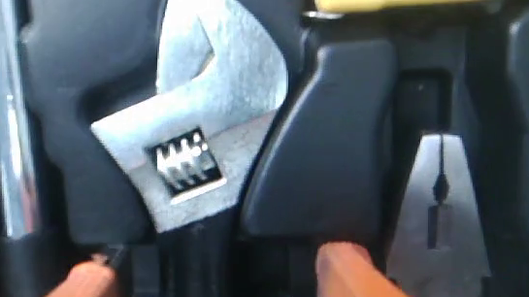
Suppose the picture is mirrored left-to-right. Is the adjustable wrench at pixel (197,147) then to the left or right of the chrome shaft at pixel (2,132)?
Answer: Left
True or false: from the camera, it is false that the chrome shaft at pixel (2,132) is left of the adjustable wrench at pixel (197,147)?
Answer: False
